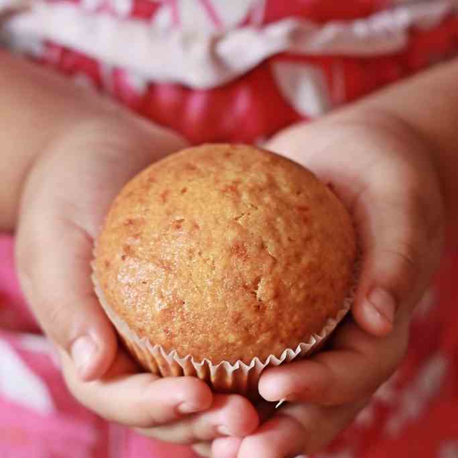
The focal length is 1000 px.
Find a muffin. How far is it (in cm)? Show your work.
Pixel: (224, 263)
Edge pixels: (95, 285), (355, 243)
Size in pixels = sqrt((355 - 95)^2 + (285 - 243)^2) = 263 px
Physical size ≈ 6.5 cm
Depth = focal length * physical size / size in pixels = 1000 * 6.5 / 263 = 24.7 cm
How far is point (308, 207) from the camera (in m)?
0.251
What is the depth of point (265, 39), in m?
0.317
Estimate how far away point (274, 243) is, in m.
0.244
